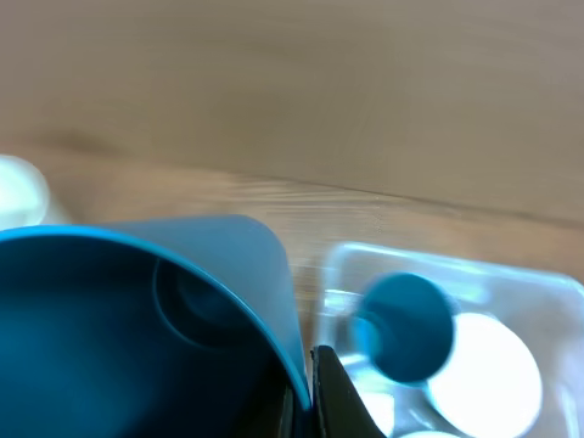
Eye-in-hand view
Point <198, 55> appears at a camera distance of 35.2 centimetres.
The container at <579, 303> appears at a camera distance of 39.2 centimetres.
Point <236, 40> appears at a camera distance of 33.2 centimetres.
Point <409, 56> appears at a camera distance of 32.2 centimetres.
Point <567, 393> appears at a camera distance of 38.9 centimetres.
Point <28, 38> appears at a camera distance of 36.0 centimetres.
